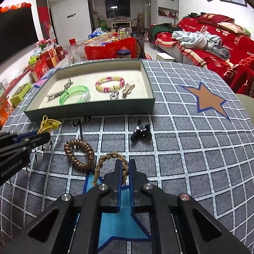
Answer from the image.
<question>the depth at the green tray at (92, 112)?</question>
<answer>Approximately 22.0cm.</answer>
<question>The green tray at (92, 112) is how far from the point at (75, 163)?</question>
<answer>Somewhere around 10.1cm.</answer>
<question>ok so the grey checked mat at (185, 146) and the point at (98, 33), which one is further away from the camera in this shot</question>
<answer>The point at (98, 33).</answer>
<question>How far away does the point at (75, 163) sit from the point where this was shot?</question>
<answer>Somewhere near 15.7cm.</answer>
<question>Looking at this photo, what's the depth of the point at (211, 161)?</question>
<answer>The camera is 15.8cm from the point at (211, 161).</answer>
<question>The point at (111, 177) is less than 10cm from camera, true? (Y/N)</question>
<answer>Y</answer>
